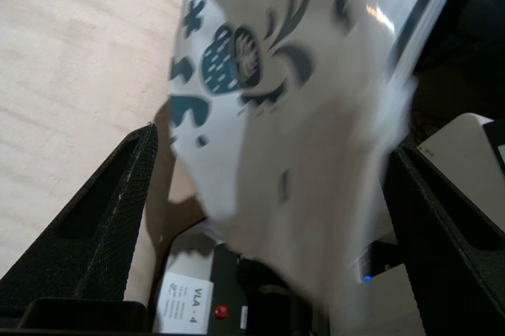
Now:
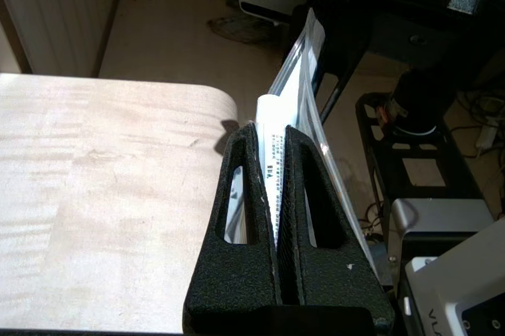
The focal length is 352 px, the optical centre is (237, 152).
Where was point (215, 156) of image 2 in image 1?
[176, 9]
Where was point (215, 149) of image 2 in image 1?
[179, 4]
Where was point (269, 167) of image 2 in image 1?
moved
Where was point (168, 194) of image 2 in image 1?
[124, 17]
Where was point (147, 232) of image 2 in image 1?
[95, 36]
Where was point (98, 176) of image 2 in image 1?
out of view
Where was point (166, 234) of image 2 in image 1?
[113, 43]
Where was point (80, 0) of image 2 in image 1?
out of view
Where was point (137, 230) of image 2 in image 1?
[86, 31]
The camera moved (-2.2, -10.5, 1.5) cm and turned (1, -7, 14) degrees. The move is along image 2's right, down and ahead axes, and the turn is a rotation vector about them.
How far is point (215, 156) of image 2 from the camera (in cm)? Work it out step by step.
In image 1: (176, 9)
Lens distortion: small
Without the rotation = (176, 9) rotated by (-1, 7, -14) degrees = (188, 32)
Shift in y = 32 - 156 = -124 px
Pixels from centre = 32 - 152 = -120 px
Depth = (focal length × move down - pixels from centre × move ahead) / shift = (352 × (-10.5) - (-120) × 1.5) / (-124) = (-3696 - (-180)) / (-124) = -3516 / (-124) = 28.4 cm
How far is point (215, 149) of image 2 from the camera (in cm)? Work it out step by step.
In image 1: (179, 4)
Lens distortion: small
Without the rotation = (179, 4) rotated by (-1, 7, -14) degrees = (190, 27)
Shift in y = 27 - 149 = -122 px
Pixels from centre = 27 - 152 = -125 px
Depth = (focal length × move down - pixels from centre × move ahead) / shift = (352 × (-10.5) - (-125) × 1.5) / (-122) = (-3696 - (-187.5)) / (-122) = -3508.5 / (-122) = 28.8 cm
